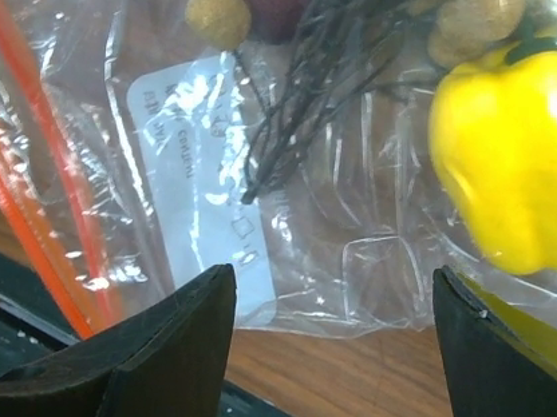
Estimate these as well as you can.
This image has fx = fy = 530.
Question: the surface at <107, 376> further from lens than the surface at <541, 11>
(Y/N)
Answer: N

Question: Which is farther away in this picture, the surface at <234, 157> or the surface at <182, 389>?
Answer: surface at <234, 157>

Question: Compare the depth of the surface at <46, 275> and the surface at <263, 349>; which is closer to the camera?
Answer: surface at <46, 275>

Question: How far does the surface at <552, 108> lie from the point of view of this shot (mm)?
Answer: 156

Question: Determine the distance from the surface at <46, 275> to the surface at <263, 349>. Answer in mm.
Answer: 116

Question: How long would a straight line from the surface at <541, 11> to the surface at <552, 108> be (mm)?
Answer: 31

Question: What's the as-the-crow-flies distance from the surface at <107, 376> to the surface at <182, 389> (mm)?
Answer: 30

